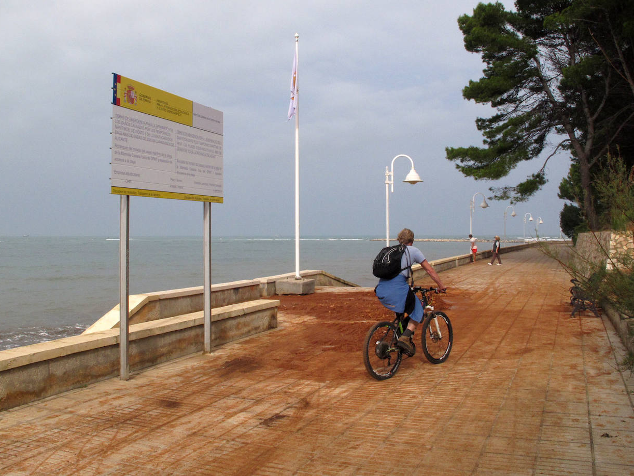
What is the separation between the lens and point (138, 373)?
239 inches

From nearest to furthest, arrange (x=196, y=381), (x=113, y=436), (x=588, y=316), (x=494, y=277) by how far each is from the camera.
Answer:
(x=113, y=436)
(x=196, y=381)
(x=588, y=316)
(x=494, y=277)

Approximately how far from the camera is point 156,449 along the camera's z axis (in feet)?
12.9

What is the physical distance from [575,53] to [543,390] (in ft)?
81.9

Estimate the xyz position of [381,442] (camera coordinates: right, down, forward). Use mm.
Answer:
(482, 1520, 4029)

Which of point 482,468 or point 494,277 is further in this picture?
point 494,277

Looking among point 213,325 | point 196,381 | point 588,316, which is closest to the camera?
point 196,381

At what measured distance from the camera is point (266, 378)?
592 cm

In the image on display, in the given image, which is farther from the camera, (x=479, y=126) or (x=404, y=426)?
(x=479, y=126)

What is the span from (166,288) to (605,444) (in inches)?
1112

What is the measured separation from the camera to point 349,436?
4159 millimetres

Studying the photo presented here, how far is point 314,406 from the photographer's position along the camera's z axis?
16.2 feet

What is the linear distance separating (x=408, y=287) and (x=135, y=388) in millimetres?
3057

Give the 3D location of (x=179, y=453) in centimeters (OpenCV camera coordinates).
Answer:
(-97, 153, 384)

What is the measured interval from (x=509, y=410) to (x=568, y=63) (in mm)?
25761

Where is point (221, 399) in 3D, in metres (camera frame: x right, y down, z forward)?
(-0.91, 1.53, 5.14)

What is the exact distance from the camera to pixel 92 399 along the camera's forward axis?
5.08 metres

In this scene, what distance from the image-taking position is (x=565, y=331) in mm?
8729

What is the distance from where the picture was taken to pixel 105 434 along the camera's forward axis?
4223 millimetres

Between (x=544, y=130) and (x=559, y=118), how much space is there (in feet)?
2.81

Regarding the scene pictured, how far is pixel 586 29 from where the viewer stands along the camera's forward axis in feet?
75.1

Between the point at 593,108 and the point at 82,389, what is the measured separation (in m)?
26.7

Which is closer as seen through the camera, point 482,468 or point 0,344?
point 482,468
